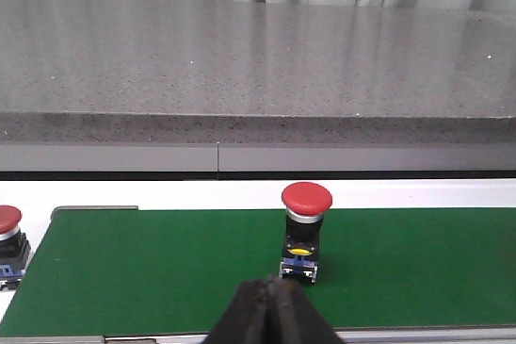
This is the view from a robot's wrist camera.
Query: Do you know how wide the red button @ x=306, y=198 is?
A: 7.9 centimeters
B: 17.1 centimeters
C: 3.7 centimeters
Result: C
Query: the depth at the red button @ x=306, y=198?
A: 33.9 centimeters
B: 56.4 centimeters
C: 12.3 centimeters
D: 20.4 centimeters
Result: A
